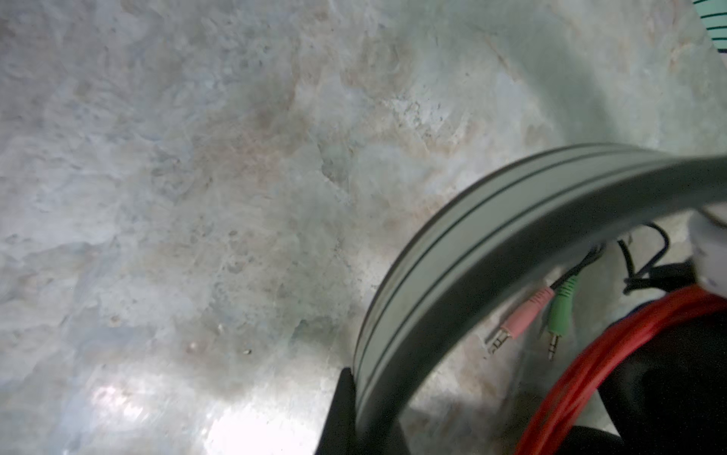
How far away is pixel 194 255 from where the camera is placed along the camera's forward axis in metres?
0.093

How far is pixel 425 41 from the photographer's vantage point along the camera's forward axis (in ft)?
0.377

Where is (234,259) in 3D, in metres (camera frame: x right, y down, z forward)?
(-0.047, 0.009, 0.097)

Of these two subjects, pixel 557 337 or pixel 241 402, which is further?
pixel 557 337

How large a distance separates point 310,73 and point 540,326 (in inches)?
6.84

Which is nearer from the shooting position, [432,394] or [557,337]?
[432,394]

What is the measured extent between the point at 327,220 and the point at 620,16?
0.210 m

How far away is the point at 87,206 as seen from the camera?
0.083 metres

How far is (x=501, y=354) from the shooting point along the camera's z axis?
0.141 metres

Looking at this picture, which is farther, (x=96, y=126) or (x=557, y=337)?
(x=557, y=337)

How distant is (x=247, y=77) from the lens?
0.309 feet

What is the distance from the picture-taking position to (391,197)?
0.115m

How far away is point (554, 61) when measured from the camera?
0.139m

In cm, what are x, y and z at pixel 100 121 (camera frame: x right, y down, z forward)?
(-8.3, -3.4, 8.2)

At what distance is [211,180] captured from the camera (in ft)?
0.305

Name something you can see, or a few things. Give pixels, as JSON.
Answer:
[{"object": "grey headband", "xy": [471, 252]}]

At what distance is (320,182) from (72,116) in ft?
0.261

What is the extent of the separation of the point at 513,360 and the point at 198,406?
156 mm
